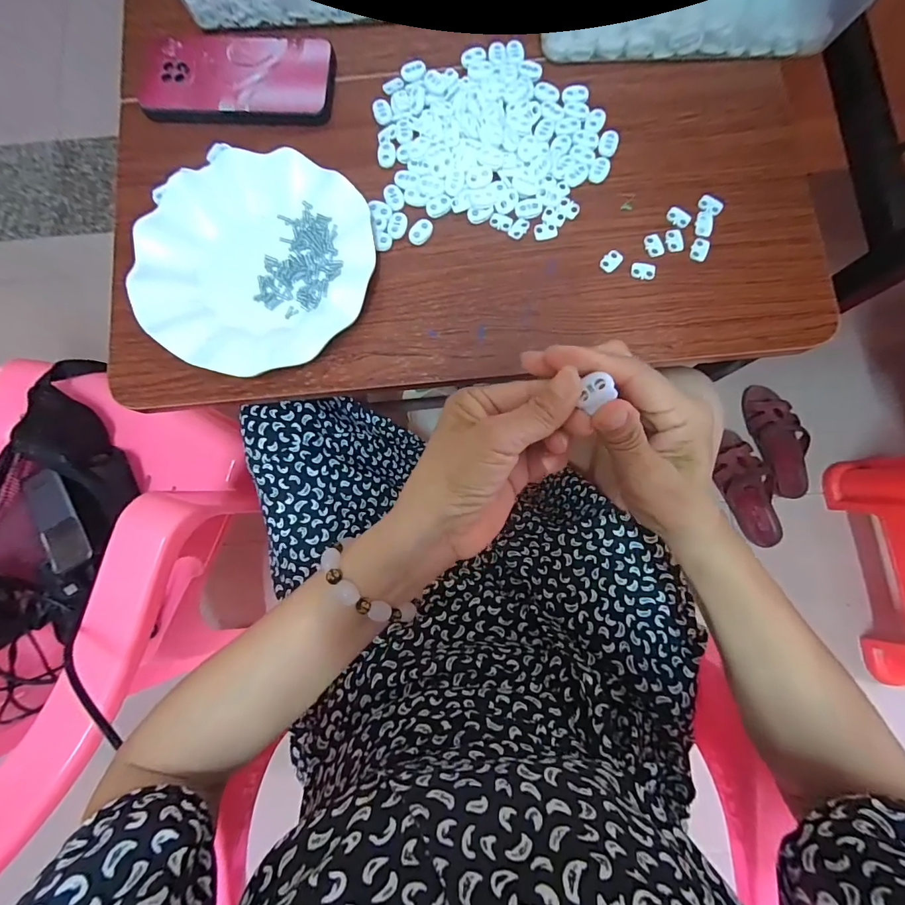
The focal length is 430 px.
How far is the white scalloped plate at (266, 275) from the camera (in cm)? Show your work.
Endpoints: (133, 260), (376, 260)
Actual size ≈ 19.3 cm
Apparent size = 376 − 133 = 243 px
Distance = focal length × actual size / apparent size = 430 × 19.3 / 243 = 34.2 cm
